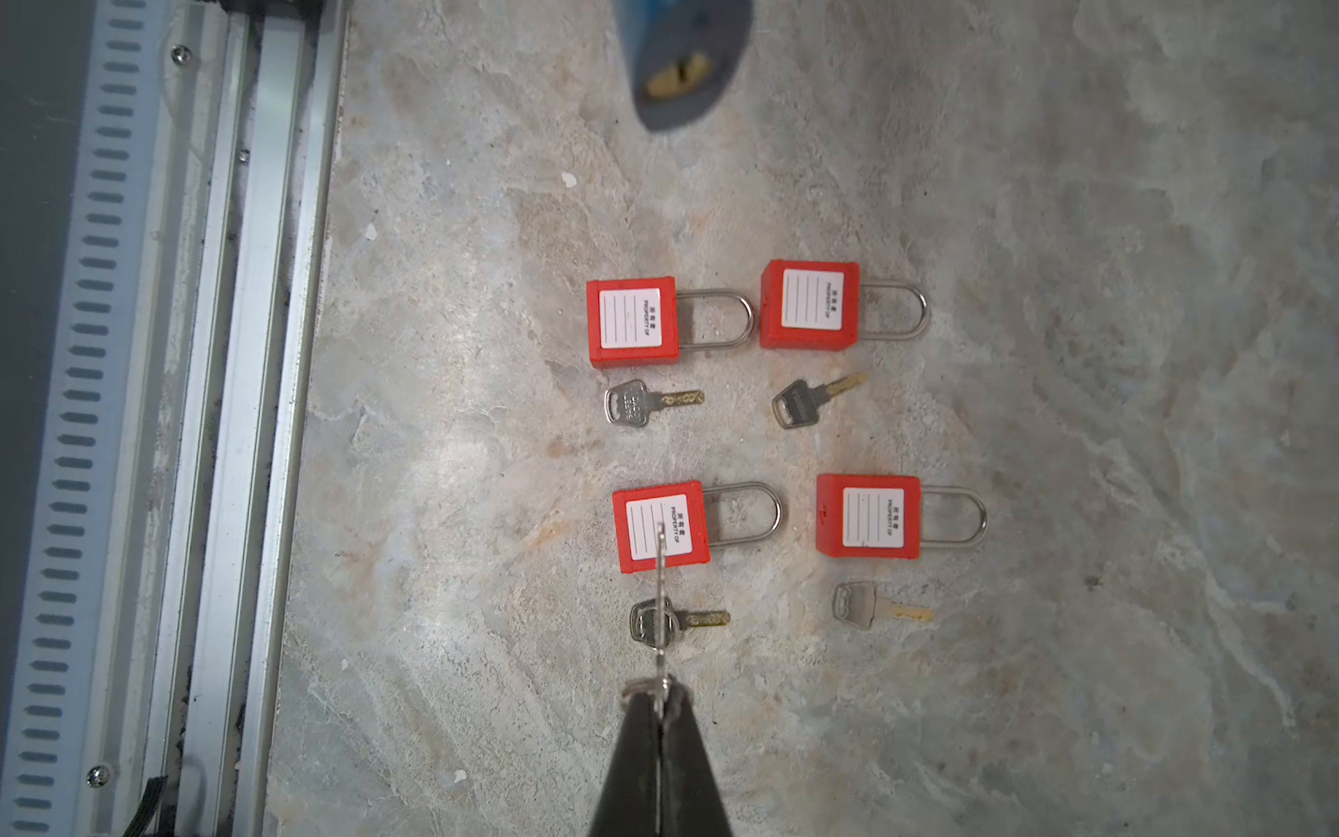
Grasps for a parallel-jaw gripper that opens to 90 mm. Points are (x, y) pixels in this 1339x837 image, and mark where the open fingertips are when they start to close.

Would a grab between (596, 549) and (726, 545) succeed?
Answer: Yes

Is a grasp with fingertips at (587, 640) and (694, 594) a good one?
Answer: No

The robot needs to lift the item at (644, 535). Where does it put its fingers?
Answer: [[597, 538], [725, 522]]

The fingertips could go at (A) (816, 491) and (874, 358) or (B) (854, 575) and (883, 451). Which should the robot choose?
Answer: B

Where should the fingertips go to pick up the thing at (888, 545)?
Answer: [[796, 508], [922, 518]]

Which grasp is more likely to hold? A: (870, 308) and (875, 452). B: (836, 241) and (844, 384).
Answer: B

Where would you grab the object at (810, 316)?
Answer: [[798, 240], [808, 383]]

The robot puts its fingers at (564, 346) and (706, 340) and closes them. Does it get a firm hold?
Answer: Yes

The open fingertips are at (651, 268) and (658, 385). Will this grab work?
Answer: Yes

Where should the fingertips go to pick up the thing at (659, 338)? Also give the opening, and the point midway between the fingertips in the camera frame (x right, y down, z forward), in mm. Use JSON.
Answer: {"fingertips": [[573, 331], [695, 323]], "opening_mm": 66, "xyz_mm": [-6, -61, 251]}

